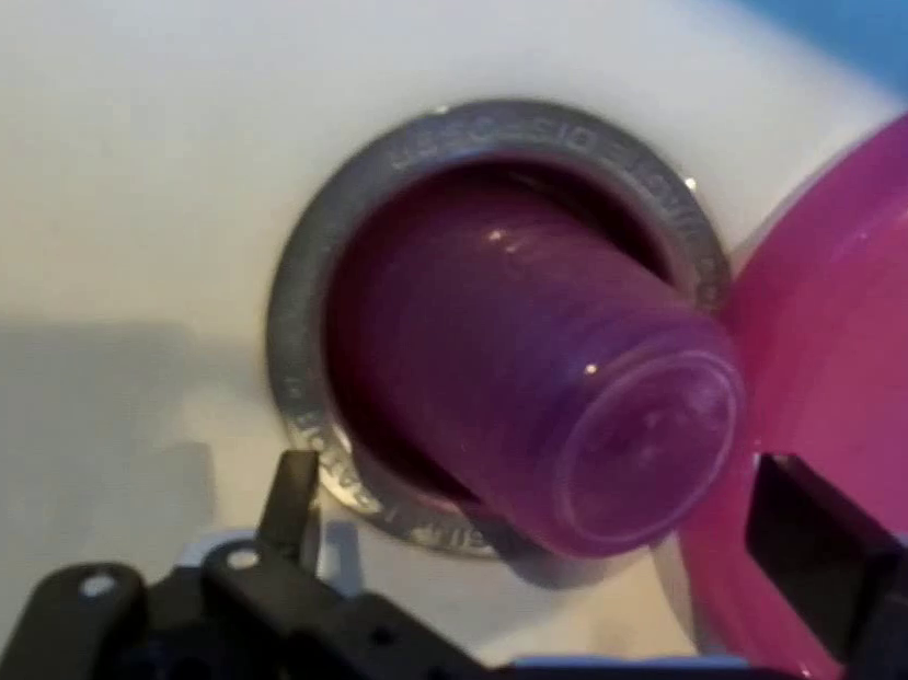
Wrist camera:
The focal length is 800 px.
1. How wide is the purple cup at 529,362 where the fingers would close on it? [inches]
2.5 in
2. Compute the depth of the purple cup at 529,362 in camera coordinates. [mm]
161 mm
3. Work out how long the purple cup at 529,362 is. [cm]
9.8 cm
